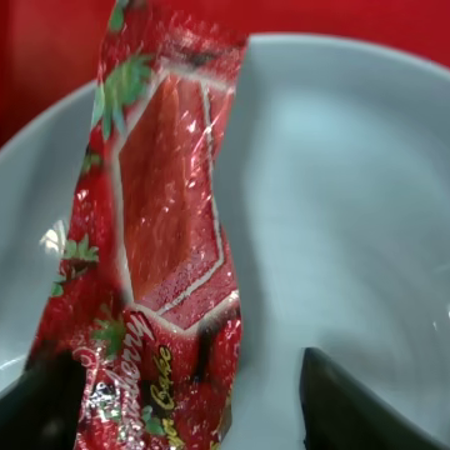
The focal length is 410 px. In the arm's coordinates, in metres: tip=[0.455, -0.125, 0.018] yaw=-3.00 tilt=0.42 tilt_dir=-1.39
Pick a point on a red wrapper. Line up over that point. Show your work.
Red wrapper: at (143, 313)
Going straight down, the gripper lands at: (188, 369)
Gap right in the picture ≈ -0.010 m
Gap up in the picture ≈ 0.014 m
Picture right, in the arm's axes = (cos(yaw), sin(yaw)) = (cos(-3.00), sin(-3.00)) = (-0.990, -0.141)
Picture up, in the arm's axes = (-sin(yaw), cos(yaw)) = (0.141, -0.990)
Move = gap right × picture right + gap up × picture up = -0.010 × (-0.990, -0.141) + 0.014 × (0.141, -0.990) = (0.012, -0.012) m
New position = tip + move = (0.455, -0.125) + (0.012, -0.012) = (0.467, -0.137) m
Distance to move = √(0.012² + (-0.012)²) = 0.017 m
Lined up before the move (within 0.02 m)? 0.017 < 0.02, so yes
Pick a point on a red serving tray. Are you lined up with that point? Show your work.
Red serving tray: at (9, 49)
Going straight down, the gripper lands at: (188, 369)
Gap right in the picture ≈ -0.053 m
Gap up in the picture ≈ 0.082 m
Picture right, in the arm's axes = (cos(yaw), sin(yaw)) = (cos(-3.00), sin(-3.00)) = (-0.990, -0.141)
Picture up, in the arm's axes = (-sin(yaw), cos(yaw)) = (0.141, -0.990)
Move = gap right × picture right + gap up × picture up = -0.053 × (-0.990, -0.141) + 0.082 × (0.141, -0.990) = (0.064, -0.074) m
New position = tip + move = (0.455, -0.125) + (0.064, -0.074) = (0.519, -0.199) m
Distance to move = √(0.064² + (-0.074)²) = 0.098 m
Lined up (within 0.02 m)? 0.098 ≥ 0.02, so no
